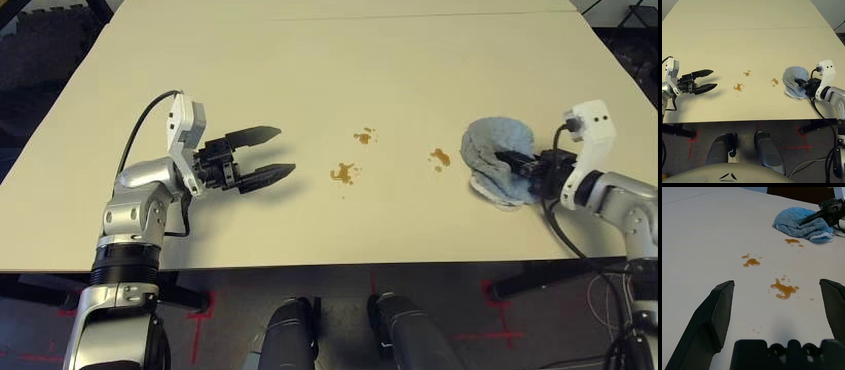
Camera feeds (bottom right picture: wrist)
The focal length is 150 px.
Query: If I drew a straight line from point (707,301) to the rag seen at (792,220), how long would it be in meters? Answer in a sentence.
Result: It's about 0.384 metres.
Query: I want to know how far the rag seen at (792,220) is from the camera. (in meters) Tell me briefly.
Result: Depth: 0.406 metres.
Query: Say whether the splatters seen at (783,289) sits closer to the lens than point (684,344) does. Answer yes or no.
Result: no
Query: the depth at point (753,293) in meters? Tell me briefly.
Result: Depth: 0.223 metres.
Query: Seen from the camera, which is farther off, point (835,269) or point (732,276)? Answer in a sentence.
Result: I'd go with point (835,269).
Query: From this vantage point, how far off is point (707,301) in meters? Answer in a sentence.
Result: The camera is 0.091 metres from point (707,301).
